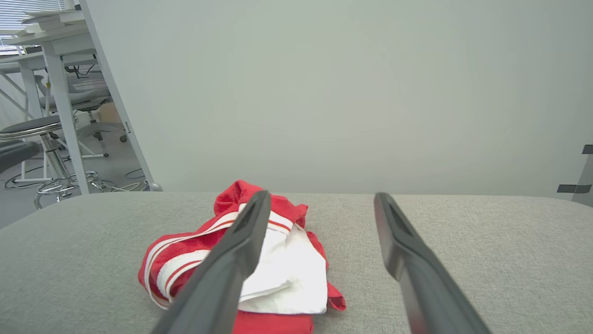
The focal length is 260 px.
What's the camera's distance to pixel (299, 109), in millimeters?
Approx. 647 mm
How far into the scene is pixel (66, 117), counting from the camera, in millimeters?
Approx. 1113 mm
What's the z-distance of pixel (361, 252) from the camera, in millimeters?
Approx. 309 mm
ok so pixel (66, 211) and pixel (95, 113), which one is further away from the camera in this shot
Pixel (95, 113)
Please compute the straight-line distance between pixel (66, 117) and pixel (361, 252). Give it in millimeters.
Approx. 1346 mm
